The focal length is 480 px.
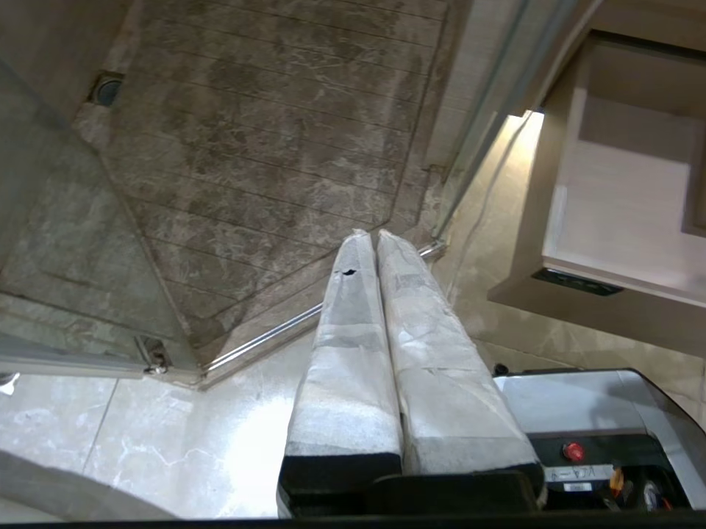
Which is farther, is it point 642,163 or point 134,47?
point 134,47

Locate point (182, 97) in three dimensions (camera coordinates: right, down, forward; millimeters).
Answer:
(-389, -379, 1068)

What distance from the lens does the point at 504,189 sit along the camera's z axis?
1.036m

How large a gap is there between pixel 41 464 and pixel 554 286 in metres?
0.955

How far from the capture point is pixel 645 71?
727 millimetres

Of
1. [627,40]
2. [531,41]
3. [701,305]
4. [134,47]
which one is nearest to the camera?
[531,41]

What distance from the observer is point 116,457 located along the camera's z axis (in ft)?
2.878

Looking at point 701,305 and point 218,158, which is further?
point 218,158

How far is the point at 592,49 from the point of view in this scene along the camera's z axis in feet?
2.320

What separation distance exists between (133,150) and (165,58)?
242 mm

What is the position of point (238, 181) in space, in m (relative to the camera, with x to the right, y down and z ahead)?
(-0.246, -0.176, 1.009)

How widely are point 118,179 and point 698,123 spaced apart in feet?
3.569

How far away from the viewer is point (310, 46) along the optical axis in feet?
3.628

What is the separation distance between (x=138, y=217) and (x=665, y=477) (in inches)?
40.60

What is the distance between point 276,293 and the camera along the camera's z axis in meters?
0.949

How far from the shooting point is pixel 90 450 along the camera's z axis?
0.881m

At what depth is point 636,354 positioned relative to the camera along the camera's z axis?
3.114ft

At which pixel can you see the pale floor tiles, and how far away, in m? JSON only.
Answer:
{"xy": [155, 425], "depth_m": 0.893}
